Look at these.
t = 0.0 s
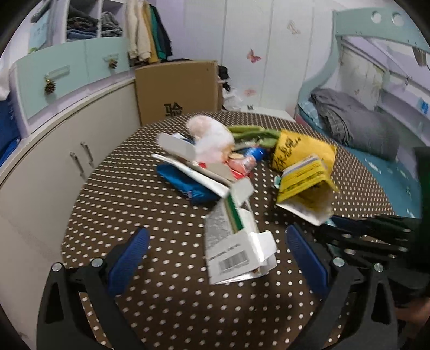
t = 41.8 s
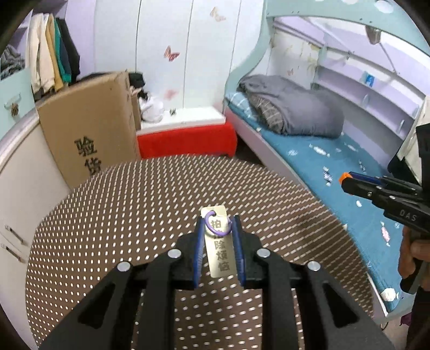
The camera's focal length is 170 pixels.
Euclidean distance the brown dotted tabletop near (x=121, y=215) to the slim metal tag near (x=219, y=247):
0.180 m
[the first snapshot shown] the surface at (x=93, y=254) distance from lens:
0.133 m
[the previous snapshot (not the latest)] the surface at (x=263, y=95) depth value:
1.420 m
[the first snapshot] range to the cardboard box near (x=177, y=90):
0.791 m
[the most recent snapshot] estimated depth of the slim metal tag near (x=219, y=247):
0.104 m
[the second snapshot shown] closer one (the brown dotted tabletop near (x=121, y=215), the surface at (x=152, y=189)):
the brown dotted tabletop near (x=121, y=215)
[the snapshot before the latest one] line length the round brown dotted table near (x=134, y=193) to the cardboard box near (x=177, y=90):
0.756 m
